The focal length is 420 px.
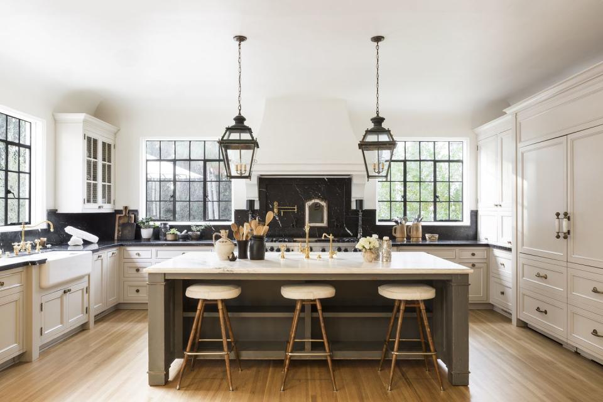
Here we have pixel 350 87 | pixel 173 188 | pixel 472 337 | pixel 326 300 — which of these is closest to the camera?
pixel 326 300

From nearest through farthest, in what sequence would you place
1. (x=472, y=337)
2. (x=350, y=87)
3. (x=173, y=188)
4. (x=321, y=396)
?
(x=321, y=396), (x=472, y=337), (x=350, y=87), (x=173, y=188)

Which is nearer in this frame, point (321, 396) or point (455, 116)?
point (321, 396)

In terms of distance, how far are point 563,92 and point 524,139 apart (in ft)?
2.49

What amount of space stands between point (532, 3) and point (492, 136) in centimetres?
271

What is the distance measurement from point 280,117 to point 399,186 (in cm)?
215

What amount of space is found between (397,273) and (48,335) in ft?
10.7

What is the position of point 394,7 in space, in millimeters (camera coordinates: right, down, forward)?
(704, -1473, 3160)

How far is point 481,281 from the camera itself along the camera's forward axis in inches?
217

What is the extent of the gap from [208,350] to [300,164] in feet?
9.14

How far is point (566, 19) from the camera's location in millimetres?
3416

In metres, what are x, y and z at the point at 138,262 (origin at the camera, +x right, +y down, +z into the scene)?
(-2.16, 0.82, 5.51)

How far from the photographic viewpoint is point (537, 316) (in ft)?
14.2

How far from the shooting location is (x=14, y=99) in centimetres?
453

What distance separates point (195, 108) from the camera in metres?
6.17

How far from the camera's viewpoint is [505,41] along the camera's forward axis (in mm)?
3840

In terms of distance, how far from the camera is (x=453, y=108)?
19.9 ft

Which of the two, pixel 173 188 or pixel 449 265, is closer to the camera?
pixel 449 265

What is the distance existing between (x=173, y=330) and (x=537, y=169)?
12.8 ft

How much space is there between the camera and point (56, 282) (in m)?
3.90

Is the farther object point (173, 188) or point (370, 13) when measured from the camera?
point (173, 188)

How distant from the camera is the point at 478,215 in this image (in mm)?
6145

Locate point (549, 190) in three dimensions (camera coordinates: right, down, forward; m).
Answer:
(2.47, -0.10, 4.14)
